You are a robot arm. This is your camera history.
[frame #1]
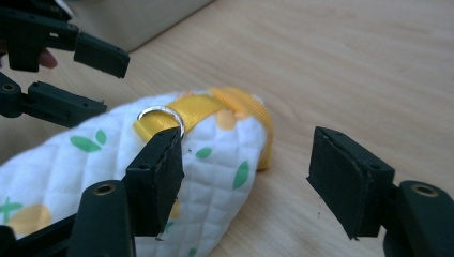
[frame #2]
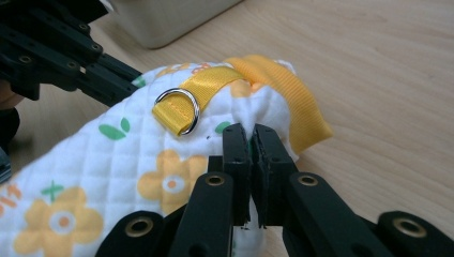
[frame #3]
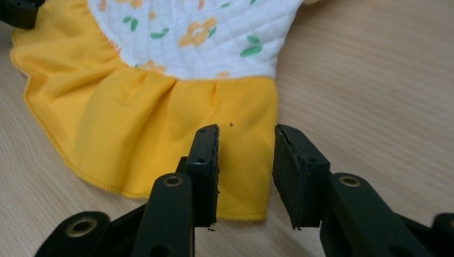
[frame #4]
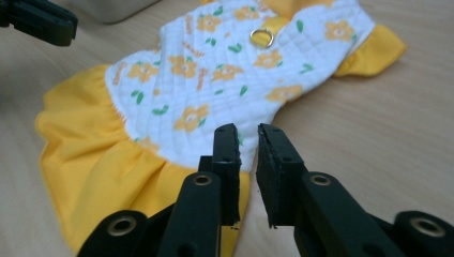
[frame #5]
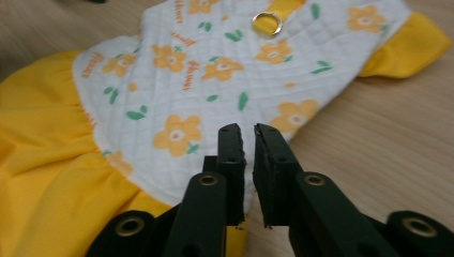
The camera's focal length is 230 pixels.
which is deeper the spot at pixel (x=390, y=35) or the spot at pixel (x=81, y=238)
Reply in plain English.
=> The spot at pixel (x=390, y=35), by depth.
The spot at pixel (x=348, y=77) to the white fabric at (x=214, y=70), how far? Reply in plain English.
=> About 0.089 meters apart.
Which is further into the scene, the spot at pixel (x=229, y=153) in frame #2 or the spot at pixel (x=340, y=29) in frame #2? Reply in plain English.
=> That would be the spot at pixel (x=340, y=29) in frame #2.
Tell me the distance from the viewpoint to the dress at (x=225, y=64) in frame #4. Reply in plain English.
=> 0.220 meters from the camera.
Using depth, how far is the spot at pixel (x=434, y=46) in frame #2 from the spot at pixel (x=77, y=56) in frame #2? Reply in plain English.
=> approx 0.312 meters
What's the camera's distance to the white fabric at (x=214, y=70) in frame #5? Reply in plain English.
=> The white fabric at (x=214, y=70) in frame #5 sits about 0.169 meters away.
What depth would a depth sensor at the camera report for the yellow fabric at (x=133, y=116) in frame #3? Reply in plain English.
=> That's 0.126 meters.
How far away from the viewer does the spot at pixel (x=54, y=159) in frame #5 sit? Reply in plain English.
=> Estimated at 0.148 meters.
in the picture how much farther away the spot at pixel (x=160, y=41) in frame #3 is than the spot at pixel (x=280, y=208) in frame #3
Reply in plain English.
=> 0.065 meters more distance.
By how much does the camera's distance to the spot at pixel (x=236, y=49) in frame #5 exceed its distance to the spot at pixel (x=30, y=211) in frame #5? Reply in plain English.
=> Estimated 0.051 meters.
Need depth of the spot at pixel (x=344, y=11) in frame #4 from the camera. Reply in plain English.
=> The spot at pixel (x=344, y=11) in frame #4 sits about 0.215 meters away.
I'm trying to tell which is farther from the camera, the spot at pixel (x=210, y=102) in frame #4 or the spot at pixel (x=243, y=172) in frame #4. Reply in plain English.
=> Looks like the spot at pixel (x=210, y=102) in frame #4.
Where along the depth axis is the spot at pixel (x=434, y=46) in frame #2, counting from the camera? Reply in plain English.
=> It's about 0.221 meters away.
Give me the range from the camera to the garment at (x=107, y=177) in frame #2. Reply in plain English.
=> Around 0.086 meters.
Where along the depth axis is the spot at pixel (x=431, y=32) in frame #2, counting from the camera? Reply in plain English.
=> Estimated at 0.234 meters.
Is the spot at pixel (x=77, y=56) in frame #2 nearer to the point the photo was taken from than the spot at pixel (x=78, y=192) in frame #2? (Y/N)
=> N
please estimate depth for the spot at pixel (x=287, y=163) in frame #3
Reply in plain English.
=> It's roughly 0.082 meters from the lens.
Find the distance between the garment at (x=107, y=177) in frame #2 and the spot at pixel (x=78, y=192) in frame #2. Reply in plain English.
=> About 0.010 meters apart.
